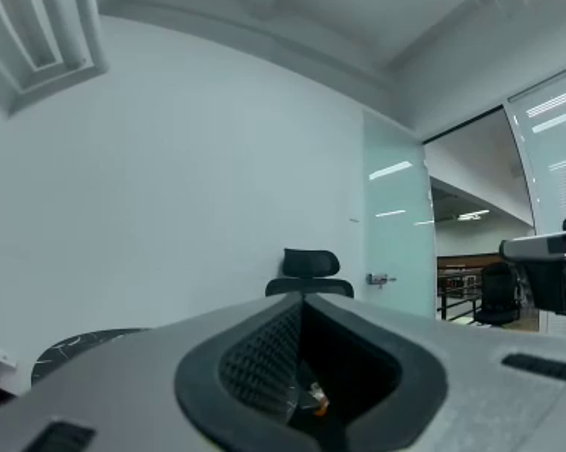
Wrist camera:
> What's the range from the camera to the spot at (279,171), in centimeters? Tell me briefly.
The depth of the spot at (279,171) is 138.1 cm.
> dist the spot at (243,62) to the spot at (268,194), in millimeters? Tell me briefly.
The Euclidean distance from the spot at (243,62) to the spot at (268,194) measures 1000 mm.
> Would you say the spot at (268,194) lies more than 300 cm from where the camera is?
no
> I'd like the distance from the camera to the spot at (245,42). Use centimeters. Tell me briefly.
Along the camera's viewing axis, the spot at (245,42) is 154.2 cm out.
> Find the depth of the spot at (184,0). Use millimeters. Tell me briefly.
In camera coordinates, the spot at (184,0) has a depth of 1281 mm.
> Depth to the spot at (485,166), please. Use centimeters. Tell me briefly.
The spot at (485,166) has a depth from the camera of 286.3 cm.
